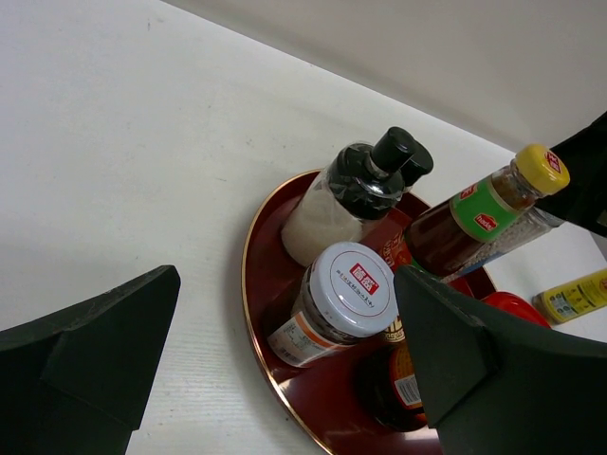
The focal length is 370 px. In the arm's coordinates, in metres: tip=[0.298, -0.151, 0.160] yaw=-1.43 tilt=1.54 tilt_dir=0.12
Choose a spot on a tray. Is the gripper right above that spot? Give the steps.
Tray: pixel (317, 393)
Where the gripper would land: (193, 373)
Error right in the image ≈ 0.094 m
Error up in the image ≈ -0.003 m
Image right, in the arm's axes = (cos(yaw), sin(yaw)) = (cos(-1.43), sin(-1.43)) = (0.140, -0.990)
Image up, in the arm's axes = (-sin(yaw), cos(yaw)) = (0.990, 0.140)
Move = error right × image right + error up × image up = 0.094 × (0.140, -0.990) + (-0.003) × (0.990, 0.140) = (0.010, -0.093) m
New position = tip + move = (0.298, -0.151) + (0.010, -0.093) = (0.308, -0.244) m
Distance to move = √(0.010² + (-0.093)²) = 0.094 m
Lined up (within 0.02 m)? 0.094 ≥ 0.02, so no
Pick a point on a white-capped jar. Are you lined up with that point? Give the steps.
White-capped jar: pixel (344, 303)
Where the gripper would land: (193, 373)
Error right in the image ≈ 0.061 m
Error up in the image ≈ 0.022 m
Image right, in the arm's axes = (cos(yaw), sin(yaw)) = (cos(-1.43), sin(-1.43)) = (0.140, -0.990)
Image up, in the arm's axes = (-sin(yaw), cos(yaw)) = (0.990, 0.140)
Move = error right × image right + error up × image up = 0.061 × (0.140, -0.990) + 0.022 × (0.990, 0.140) = (0.030, -0.057) m
New position = tip + move = (0.298, -0.151) + (0.030, -0.057) = (0.328, -0.208) m
Distance to move = √(0.030² + (-0.057)²) = 0.064 m
Lined up (within 0.02 m)? 0.064 ≥ 0.02, so no
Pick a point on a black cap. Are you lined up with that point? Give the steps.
Black cap: pixel (396, 146)
Where the gripper would land: (193, 373)
Error right in the image ≈ 0.078 m
Error up in the image ≈ 0.118 m
Image right, in the arm's axes = (cos(yaw), sin(yaw)) = (cos(-1.43), sin(-1.43)) = (0.140, -0.990)
Image up, in the arm's axes = (-sin(yaw), cos(yaw)) = (0.990, 0.140)
Move = error right × image right + error up × image up = 0.078 × (0.140, -0.990) + 0.118 × (0.990, 0.140) = (0.128, -0.061) m
New position = tip + move = (0.298, -0.151) + (0.128, -0.061) = (0.426, -0.212) m
Distance to move = √(0.128² + (-0.061)²) = 0.142 m
Lined up (within 0.02 m)? 0.142 ≥ 0.02, so no
